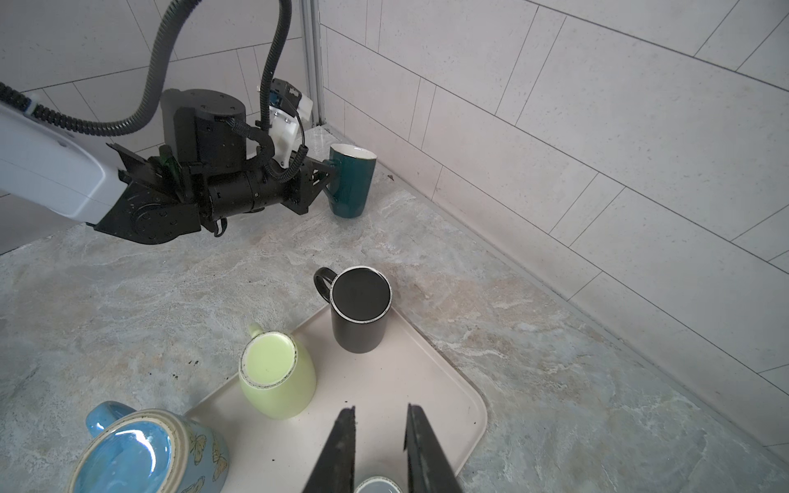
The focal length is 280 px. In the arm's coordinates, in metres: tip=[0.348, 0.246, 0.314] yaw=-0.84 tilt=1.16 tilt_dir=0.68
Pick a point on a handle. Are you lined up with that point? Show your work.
Handle: at (111, 409)
Where the gripper would land if lowered straight down: (352, 485)
Error right in the image ~ -0.230 m
Error up in the image ~ 0.049 m
Image right, in the arm's axes = (cos(yaw), sin(yaw)) = (cos(-0.84), sin(-0.84)) = (0.667, -0.745)
Image up, in the arm's axes = (-sin(yaw), cos(yaw)) = (0.745, 0.667)
Move = error right * image right + error up * image up = -0.230 * (0.667, -0.745) + 0.049 * (0.745, 0.667) = (-0.117, 0.204) m
New position = tip + move = (0.348, 0.246) + (-0.117, 0.204) = (0.231, 0.450) m
Distance to move = sqrt((-0.117)**2 + 0.204**2) = 0.235 m
Lined up (within 0.02 m)? 0.235 >= 0.02, so no
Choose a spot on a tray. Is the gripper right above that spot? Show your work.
Tray: at (401, 374)
Where the gripper would land if lowered straight down: (352, 485)
Error right in the image ~ 0.064 m
Error up in the image ~ 0.119 m
Image right, in the arm's axes = (cos(yaw), sin(yaw)) = (cos(-0.84), sin(-0.84)) = (0.667, -0.745)
Image up, in the arm's axes = (-sin(yaw), cos(yaw)) = (0.745, 0.667)
Move = error right * image right + error up * image up = 0.064 * (0.667, -0.745) + 0.119 * (0.745, 0.667) = (0.131, 0.032) m
New position = tip + move = (0.348, 0.246) + (0.131, 0.032) = (0.479, 0.278) m
Distance to move = sqrt(0.131**2 + 0.032**2) = 0.135 m
Lined up (within 0.02 m)? 0.135 >= 0.02, so no
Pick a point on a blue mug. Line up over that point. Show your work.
Blue mug: at (152, 452)
Where the gripper would land if lowered straight down: (352, 485)
Error right in the image ~ -0.169 m
Error up in the image ~ 0.015 m
Image right, in the arm's axes = (cos(yaw), sin(yaw)) = (cos(-0.84), sin(-0.84)) = (0.667, -0.745)
Image up, in the arm's axes = (-sin(yaw), cos(yaw)) = (0.745, 0.667)
Move = error right * image right + error up * image up = -0.169 * (0.667, -0.745) + 0.015 * (0.745, 0.667) = (-0.102, 0.136) m
New position = tip + move = (0.348, 0.246) + (-0.102, 0.136) = (0.246, 0.382) m
Distance to move = sqrt((-0.102)**2 + 0.136**2) = 0.170 m
Lined up to begin with (within 0.02 m)? 0.170 >= 0.02, so no
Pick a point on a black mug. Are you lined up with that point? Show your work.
Black mug: at (357, 291)
Where the gripper would land if lowered straight down: (352, 485)
Error right in the image ~ -0.006 m
Error up in the image ~ 0.180 m
Image right, in the arm's axes = (cos(yaw), sin(yaw)) = (cos(-0.84), sin(-0.84)) = (0.667, -0.745)
Image up, in the arm's axes = (-sin(yaw), cos(yaw)) = (0.745, 0.667)
Move = error right * image right + error up * image up = -0.006 * (0.667, -0.745) + 0.180 * (0.745, 0.667) = (0.130, 0.125) m
New position = tip + move = (0.348, 0.246) + (0.130, 0.125) = (0.478, 0.371) m
Distance to move = sqrt(0.130**2 + 0.125**2) = 0.180 m
Lined up (within 0.02 m)? 0.180 >= 0.02, so no
